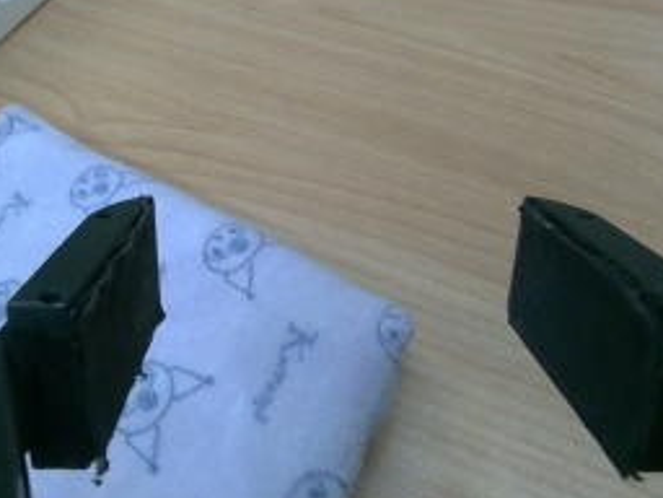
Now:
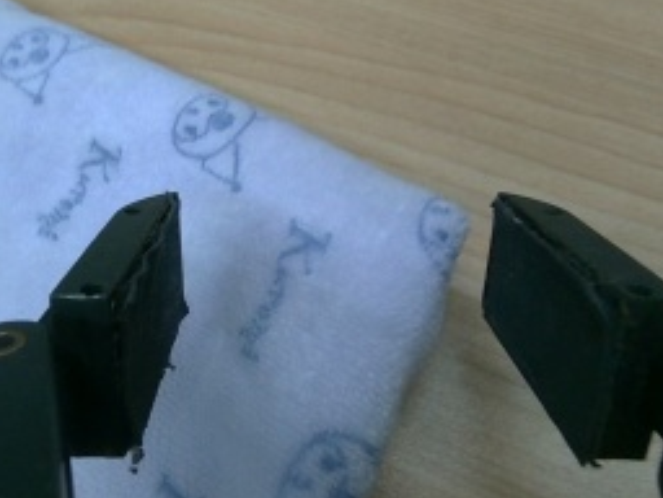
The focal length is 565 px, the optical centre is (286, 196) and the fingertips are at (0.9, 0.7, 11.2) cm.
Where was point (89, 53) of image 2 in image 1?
[139, 187]
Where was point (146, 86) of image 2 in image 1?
[183, 217]
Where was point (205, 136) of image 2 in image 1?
[228, 257]
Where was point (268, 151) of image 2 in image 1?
[273, 269]
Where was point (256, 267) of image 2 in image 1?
[265, 355]
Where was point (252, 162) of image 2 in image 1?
[262, 277]
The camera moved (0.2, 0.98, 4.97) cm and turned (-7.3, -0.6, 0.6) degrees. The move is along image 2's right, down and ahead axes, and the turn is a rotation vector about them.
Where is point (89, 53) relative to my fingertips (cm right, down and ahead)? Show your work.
In image 1: (139, 187)
Lens distortion: small
Without the rotation = (139, 187) rotated by (7.3, 0.6, -0.6) degrees = (143, 116)
Parallax in y = 116 - 53 = 63 px
Pixels from centre = 116 - 196 = -80 px
Depth = (focal length · move down - pixels from centre · move ahead) / parallax = (565 · 0.98 - (-80) · 4.97) / 63 = (553.7 - (-397.6)) / 63 = 951.3 / 63 = 15.1 cm
Right of the camera = (x - centre x) · depth / focal length = (89 - 286) · 15.1 / 565 = -5.3 cm
Down from the camera = (y - centre y) · depth / focal length = (53 - 196) · 15.1 / 565 = -3.8 cm
Offset = (right, down, depth) - fingertips = (-5.3, -3.8, 15.1) - (0.9, 0.7, 11.2) = (-6.2, -4.5, 3.9) cm
Between the fingers? no
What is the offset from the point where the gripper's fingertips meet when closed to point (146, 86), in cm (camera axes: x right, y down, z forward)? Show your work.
In image 1: (183, 217)
Lens distortion: small
Without the rotation = (183, 217) rotated by (7.3, 0.6, -0.6) degrees = (189, 146)
Parallax in y = 146 - 86 = 60 px
Pixels from centre = 146 - 196 = -50 px
Depth = (focal length · move down - pixels from centre · move ahead) / parallax = (565 · 0.98 - (-50) · 4.97) / 60 = (553.7 - (-248.5)) / 60 = 802.2 / 60 = 13.4 cm
Right of the camera = (x - centre x) · depth / focal length = (146 - 286) · 13.4 / 565 = -3.3 cm
Down from the camera = (y - centre y) · depth / focal length = (86 - 196) · 13.4 / 565 = -2.6 cm
Offset = (right, down, depth) - fingertips = (-3.3, -2.6, 13.4) - (0.9, 0.7, 11.2) = (-4.2, -3.3, 2.2) cm
Between the fingers? no
